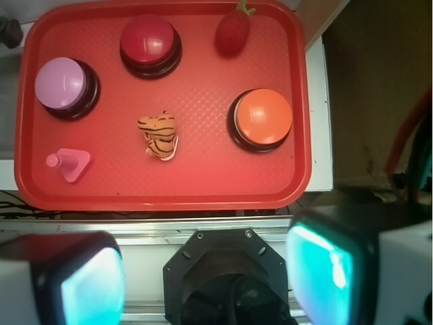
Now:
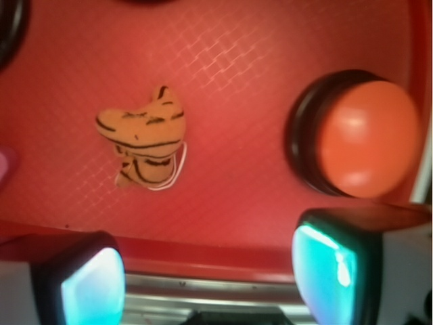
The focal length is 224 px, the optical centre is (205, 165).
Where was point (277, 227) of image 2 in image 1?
[236, 177]
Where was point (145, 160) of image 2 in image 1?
[159, 139]
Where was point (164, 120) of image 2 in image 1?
[165, 119]
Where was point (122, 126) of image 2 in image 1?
[148, 122]
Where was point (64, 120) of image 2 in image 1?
[118, 134]
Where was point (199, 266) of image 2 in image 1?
[194, 203]
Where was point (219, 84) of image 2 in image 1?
[190, 107]
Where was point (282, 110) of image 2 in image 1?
[223, 114]
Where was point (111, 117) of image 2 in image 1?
[144, 119]
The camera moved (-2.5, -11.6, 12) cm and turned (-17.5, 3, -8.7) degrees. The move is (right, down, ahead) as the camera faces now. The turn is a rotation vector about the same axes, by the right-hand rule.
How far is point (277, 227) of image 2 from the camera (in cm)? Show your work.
Match in image 1: (236, 177)
Lens distortion: small
With the camera's turn undone = (236, 177) rotated by (17.5, -3, 8.7) degrees = (228, 112)
Disparity in y = 112 - 227 = -115 px
Pixels from centre = 112 - 165 = -53 px
Depth = (focal length * move down - pixels from centre * move ahead) / disparity = (224 * (-11.6) - (-53) * 12) / (-115) = (-2598.4 - (-636)) / (-115) = -1962.4 / (-115) = 17.1 cm
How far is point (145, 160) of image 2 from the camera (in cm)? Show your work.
Match in image 1: (159, 139)
Lens distortion: small
With the camera's turn undone = (159, 139) rotated by (17.5, -3, 8.7) degrees = (152, 55)
Disparity in y = 55 - 160 = -105 px
Pixels from centre = 55 - 165 = -110 px
Depth = (focal length * move down - pixels from centre * move ahead) / disparity = (224 * (-11.6) - (-110) * 12) / (-105) = (-2598.4 - (-1320)) / (-105) = -1278.4 / (-105) = 12.2 cm
